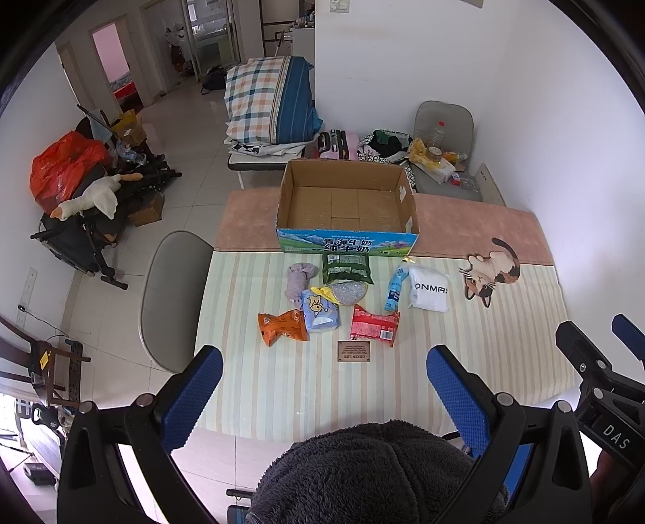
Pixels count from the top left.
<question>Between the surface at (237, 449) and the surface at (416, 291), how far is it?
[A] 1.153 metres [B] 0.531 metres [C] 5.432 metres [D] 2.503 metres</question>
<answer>A</answer>
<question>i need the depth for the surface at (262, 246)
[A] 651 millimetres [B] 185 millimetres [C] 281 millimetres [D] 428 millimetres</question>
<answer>A</answer>
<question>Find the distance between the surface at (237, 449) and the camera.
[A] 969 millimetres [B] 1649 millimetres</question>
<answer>A</answer>
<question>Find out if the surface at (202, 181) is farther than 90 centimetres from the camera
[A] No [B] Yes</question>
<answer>B</answer>
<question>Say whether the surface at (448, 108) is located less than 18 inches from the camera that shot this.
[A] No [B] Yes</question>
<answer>A</answer>
